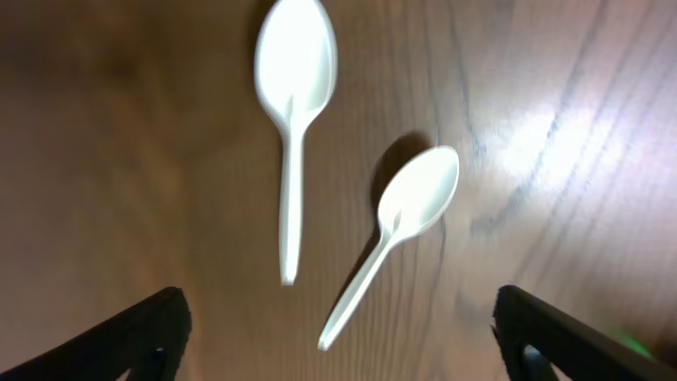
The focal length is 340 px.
**Question:** how far left-right is the spoon at pixel (417, 196) relative to the hand
No need to be exact.
**Answer:** 2 inches to the right

**Question:** Could you estimate how far the spoon at pixel (417, 196) is from the camera? No need to be exact.
**Answer:** 8 inches

